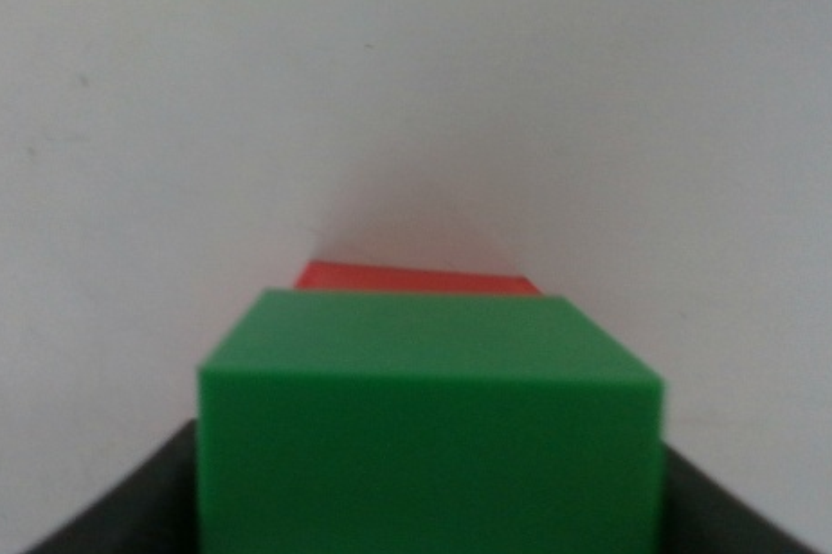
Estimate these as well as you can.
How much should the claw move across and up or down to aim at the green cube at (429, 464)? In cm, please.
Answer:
I'd say 0.1 cm to the right and 1.8 cm up.
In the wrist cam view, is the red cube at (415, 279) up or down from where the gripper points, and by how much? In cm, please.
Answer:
Estimate: 0.5 cm up.
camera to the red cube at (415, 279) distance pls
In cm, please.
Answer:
It's 18.2 cm away.
